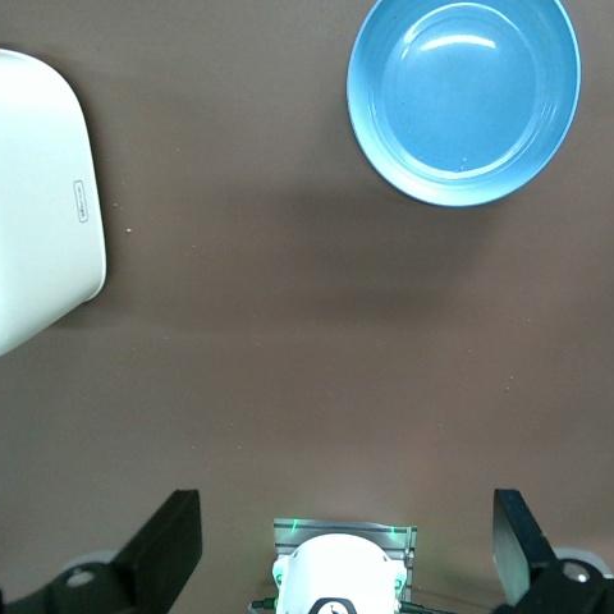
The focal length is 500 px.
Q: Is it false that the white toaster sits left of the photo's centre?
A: no
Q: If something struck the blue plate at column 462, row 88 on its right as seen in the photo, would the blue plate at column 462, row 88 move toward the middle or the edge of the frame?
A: the middle
